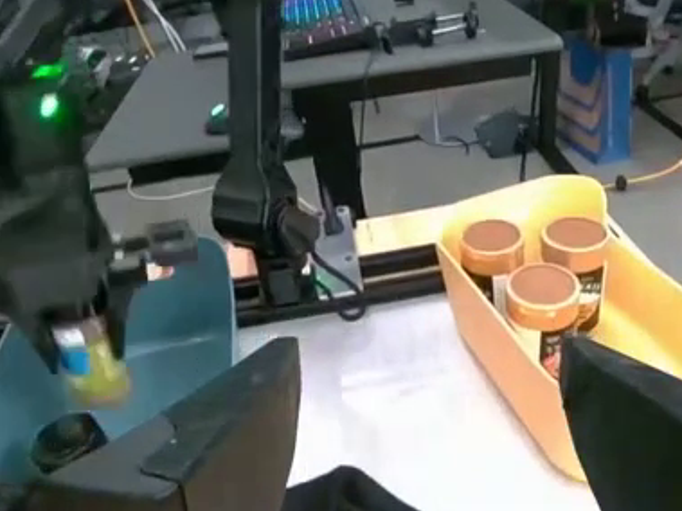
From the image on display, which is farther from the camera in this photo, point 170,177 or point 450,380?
point 170,177

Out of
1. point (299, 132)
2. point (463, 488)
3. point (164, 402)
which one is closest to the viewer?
point (463, 488)

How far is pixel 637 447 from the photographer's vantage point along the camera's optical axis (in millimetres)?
76

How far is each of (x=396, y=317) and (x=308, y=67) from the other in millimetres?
490

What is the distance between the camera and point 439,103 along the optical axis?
3.247 metres

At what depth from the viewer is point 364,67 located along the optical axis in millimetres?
905

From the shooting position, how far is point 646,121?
2729mm

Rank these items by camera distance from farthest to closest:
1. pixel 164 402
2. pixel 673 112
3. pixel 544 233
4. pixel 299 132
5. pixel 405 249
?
pixel 673 112
pixel 299 132
pixel 405 249
pixel 164 402
pixel 544 233

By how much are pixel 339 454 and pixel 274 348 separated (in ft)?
1.392

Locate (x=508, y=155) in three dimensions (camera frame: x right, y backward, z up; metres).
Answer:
(0.769, -2.622, 0.456)

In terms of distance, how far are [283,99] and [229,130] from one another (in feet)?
1.265

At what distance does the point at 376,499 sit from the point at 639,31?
116.70 inches

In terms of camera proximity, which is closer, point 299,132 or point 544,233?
point 544,233

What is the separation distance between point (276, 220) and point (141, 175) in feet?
1.623

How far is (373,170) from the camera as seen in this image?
2719mm

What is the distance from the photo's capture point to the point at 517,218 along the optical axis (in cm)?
57.1

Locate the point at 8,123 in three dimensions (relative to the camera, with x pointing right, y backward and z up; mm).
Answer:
(-196, -359, 78)

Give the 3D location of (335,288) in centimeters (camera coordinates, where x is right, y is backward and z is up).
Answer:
(-0.4, -65.1, -3.7)

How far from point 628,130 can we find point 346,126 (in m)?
2.032

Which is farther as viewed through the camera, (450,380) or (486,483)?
(450,380)

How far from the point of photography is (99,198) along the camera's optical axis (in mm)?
2924

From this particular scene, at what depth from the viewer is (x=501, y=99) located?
316.2 centimetres

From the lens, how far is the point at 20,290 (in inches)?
15.24
